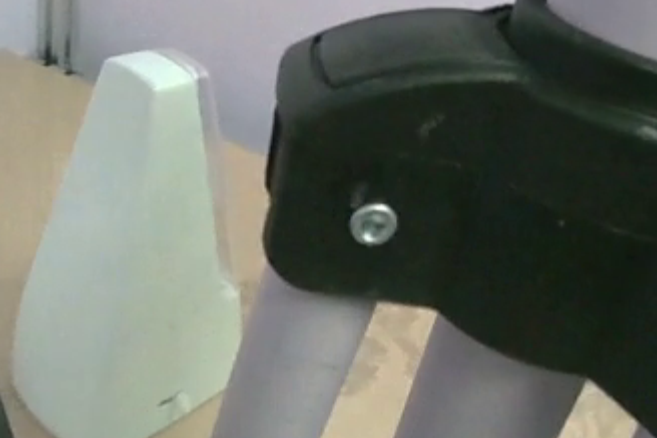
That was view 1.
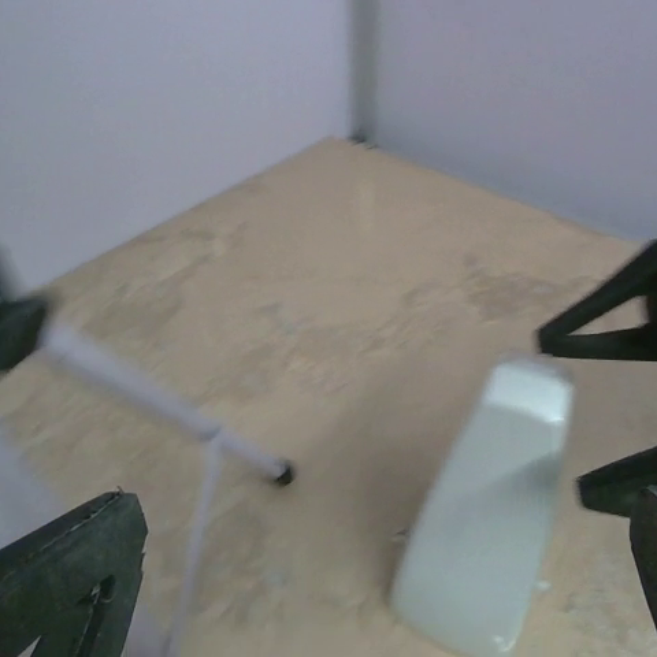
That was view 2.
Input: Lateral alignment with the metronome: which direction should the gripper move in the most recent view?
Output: right
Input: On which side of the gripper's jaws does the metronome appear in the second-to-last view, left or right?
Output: left
